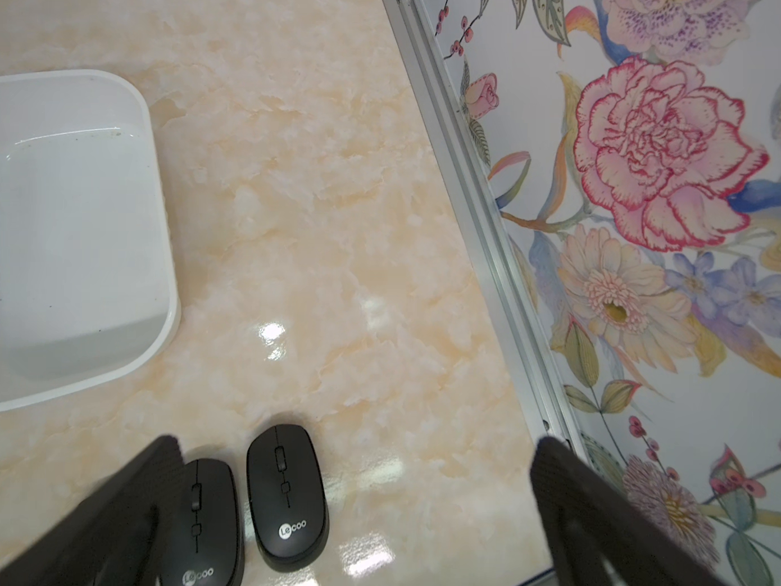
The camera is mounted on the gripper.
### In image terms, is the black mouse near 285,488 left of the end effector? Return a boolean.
True

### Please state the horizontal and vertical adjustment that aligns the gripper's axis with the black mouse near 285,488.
Left: 0.058m, then down: 0.200m

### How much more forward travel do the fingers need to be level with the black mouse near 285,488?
0.122m

